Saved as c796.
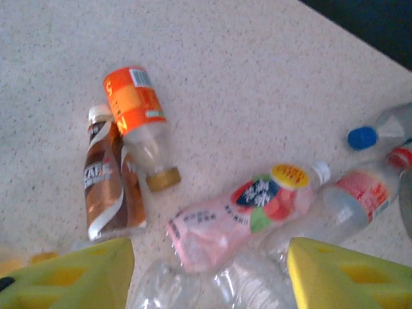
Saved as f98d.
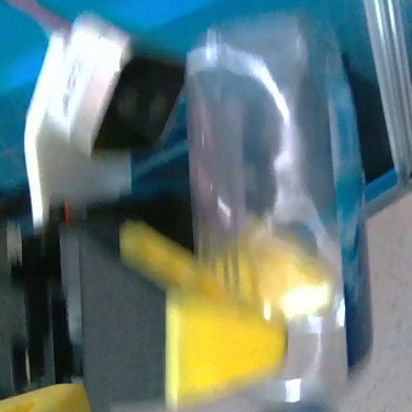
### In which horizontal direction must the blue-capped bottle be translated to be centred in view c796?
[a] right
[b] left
b

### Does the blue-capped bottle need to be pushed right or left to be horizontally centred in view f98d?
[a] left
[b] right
a

